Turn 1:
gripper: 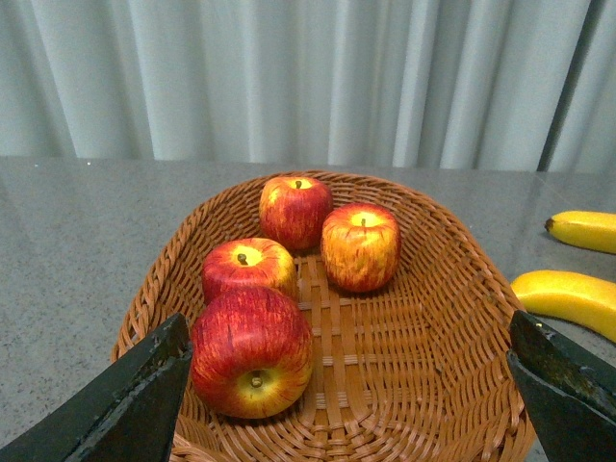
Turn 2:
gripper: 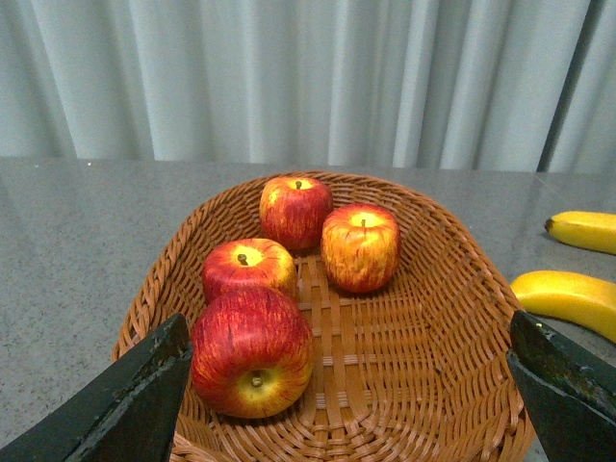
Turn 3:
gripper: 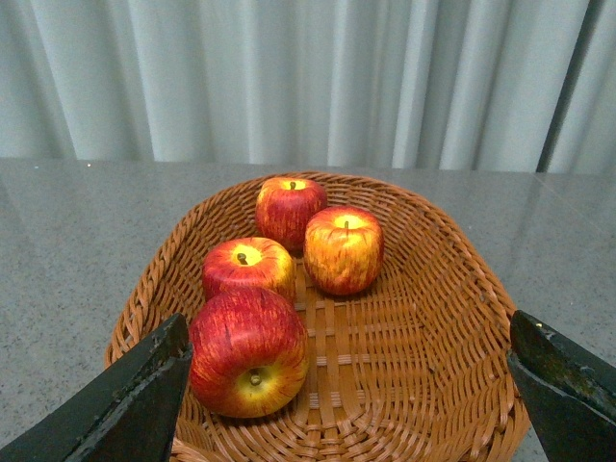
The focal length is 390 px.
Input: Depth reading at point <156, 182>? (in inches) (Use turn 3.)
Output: About 23.0 inches
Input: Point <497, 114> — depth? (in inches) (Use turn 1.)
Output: About 25.1 inches
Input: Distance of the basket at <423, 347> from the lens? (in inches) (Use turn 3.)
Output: About 10.9 inches
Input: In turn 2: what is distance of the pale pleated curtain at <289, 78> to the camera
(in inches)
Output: About 24.2 inches
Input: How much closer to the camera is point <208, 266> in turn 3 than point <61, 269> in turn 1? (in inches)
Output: 4.4 inches
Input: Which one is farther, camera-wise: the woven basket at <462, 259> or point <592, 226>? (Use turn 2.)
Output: Point <592, 226>
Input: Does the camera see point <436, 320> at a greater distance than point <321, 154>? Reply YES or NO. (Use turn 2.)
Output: NO
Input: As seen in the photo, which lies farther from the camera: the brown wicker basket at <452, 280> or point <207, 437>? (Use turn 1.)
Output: The brown wicker basket at <452, 280>
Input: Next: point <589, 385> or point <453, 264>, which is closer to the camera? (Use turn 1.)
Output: Point <589, 385>
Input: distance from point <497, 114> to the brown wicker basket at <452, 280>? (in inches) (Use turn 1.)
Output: About 18.4 inches
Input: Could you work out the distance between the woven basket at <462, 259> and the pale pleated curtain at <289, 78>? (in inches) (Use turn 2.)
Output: About 17.5 inches
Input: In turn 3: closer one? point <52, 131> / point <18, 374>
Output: Point <18, 374>
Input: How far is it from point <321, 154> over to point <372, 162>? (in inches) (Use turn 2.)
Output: About 3.6 inches
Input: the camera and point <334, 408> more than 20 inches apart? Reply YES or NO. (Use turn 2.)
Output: NO
